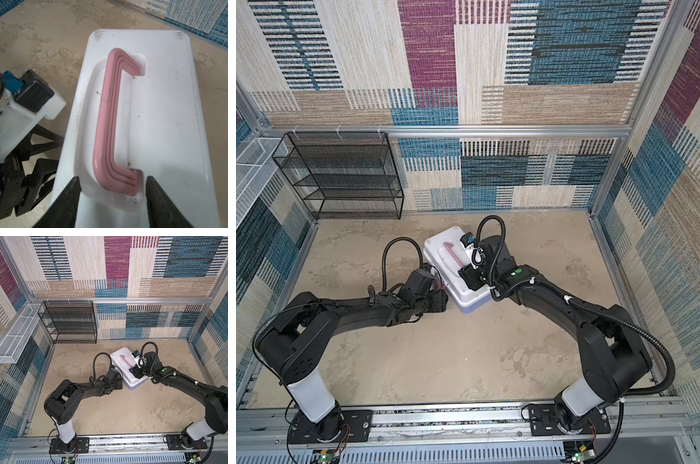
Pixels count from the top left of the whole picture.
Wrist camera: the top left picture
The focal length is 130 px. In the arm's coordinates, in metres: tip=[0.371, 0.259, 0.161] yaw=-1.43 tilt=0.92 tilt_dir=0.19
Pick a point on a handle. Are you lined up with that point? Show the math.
Handle: pixel (110, 118)
Going straight down, the gripper lands at: (111, 186)
Gap right in the image ~ -0.001 m
Gap up in the image ~ 0.050 m
Image right, in the arm's axes = (cos(yaw), sin(yaw)) = (cos(-1.43), sin(-1.43)) = (0.140, -0.990)
Image up, in the arm's axes = (-sin(yaw), cos(yaw)) = (0.990, 0.140)
Move = gap right * image right + gap up * image up = -0.001 * (0.140, -0.990) + 0.050 * (0.990, 0.140) = (0.049, 0.008) m
New position = tip + move = (0.371, 0.259) + (0.049, 0.008) = (0.420, 0.267) m
Length of the move = sqrt(0.049**2 + 0.008**2) = 0.050 m
Lined up (within 0.02 m)? 0.050 >= 0.02, so no
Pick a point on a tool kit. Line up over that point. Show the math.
Tool kit: pixel (165, 122)
Going straight down, the gripper lands at: (111, 186)
Gap right in the image ~ 0.053 m
Gap up in the image ~ 0.051 m
Image right, in the arm's axes = (cos(yaw), sin(yaw)) = (cos(-1.43), sin(-1.43)) = (0.140, -0.990)
Image up, in the arm's axes = (-sin(yaw), cos(yaw)) = (0.990, 0.140)
Move = gap right * image right + gap up * image up = 0.053 * (0.140, -0.990) + 0.051 * (0.990, 0.140) = (0.058, -0.045) m
New position = tip + move = (0.371, 0.259) + (0.058, -0.045) = (0.429, 0.214) m
Length of the move = sqrt(0.058**2 + (-0.045)**2) = 0.073 m
Lined up already (within 0.02 m)? 0.073 >= 0.02, so no
